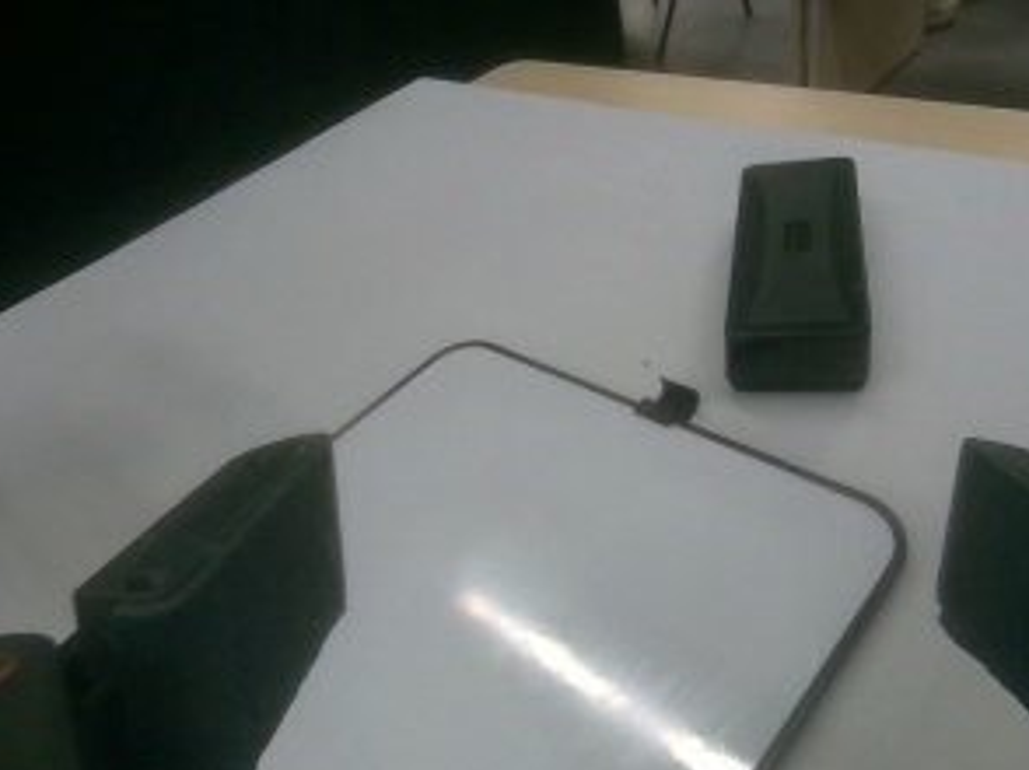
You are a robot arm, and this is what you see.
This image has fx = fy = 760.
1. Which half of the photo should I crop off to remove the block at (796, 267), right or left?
right
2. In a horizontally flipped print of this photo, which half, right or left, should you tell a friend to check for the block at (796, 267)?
left
